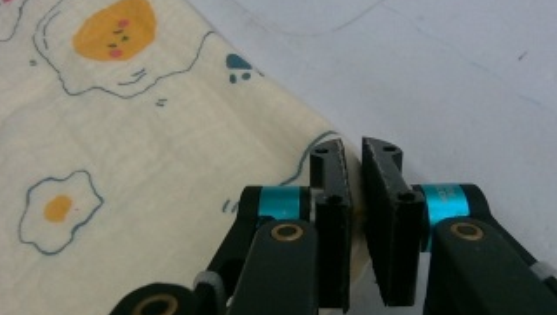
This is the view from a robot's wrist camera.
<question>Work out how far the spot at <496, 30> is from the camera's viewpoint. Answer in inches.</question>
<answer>5.0in</answer>
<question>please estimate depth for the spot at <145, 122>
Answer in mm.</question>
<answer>135mm</answer>
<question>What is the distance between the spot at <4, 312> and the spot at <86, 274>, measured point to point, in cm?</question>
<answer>2.4cm</answer>
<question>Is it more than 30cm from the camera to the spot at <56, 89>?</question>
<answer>nope</answer>
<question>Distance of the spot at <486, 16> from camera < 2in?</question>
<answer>nope</answer>
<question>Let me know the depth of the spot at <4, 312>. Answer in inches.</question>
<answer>4.2in</answer>
